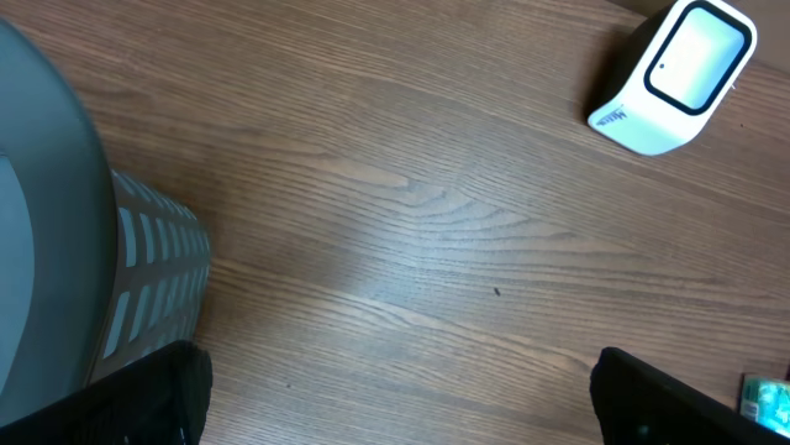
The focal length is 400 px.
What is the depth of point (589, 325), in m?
0.422
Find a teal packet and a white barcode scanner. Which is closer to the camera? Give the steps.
Teal packet: at (767, 391), depth ~ 42.6 cm
White barcode scanner: at (689, 48), depth ~ 35.6 cm
Compare the depths: 35.6 < 42.6
Answer: white barcode scanner
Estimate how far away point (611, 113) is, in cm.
38.7
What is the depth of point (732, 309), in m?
0.450
